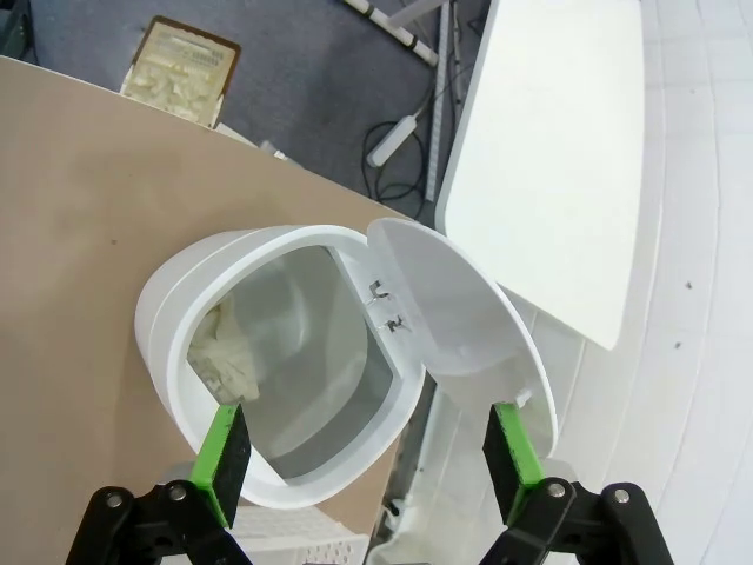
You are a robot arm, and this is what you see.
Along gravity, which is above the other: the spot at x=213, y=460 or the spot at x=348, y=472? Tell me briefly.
Of the spot at x=213, y=460 and the spot at x=348, y=472, the spot at x=213, y=460 is higher.
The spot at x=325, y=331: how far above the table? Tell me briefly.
Relative to the table, the height of the spot at x=325, y=331 is 1.5 inches.
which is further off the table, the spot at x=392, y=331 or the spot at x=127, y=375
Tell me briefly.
The one that's higher is the spot at x=392, y=331.
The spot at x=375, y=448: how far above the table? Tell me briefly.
Measured up from the table, the spot at x=375, y=448 is at 5.2 inches.
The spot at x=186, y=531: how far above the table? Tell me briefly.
Relative to the table, the height of the spot at x=186, y=531 is 8.9 inches.
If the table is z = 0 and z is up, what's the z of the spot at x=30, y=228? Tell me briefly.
Measured up from the table, the spot at x=30, y=228 is at 0.0 inches.
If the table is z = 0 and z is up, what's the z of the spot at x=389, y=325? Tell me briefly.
The spot at x=389, y=325 is 5.0 inches above the table.
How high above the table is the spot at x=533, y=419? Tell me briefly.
Measured up from the table, the spot at x=533, y=419 is at 9.2 inches.
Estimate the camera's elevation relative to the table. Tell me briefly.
The camera is 12.0 inches above the table.
